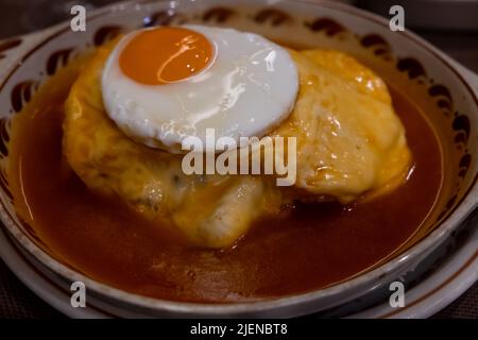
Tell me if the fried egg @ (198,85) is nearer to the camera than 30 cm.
No.
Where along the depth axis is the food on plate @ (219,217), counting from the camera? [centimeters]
Around 36.2 cm.
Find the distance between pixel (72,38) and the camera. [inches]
Around 17.6 in.
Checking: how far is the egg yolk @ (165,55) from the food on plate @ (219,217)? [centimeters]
Around 7.5 cm.
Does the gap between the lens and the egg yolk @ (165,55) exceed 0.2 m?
Yes.
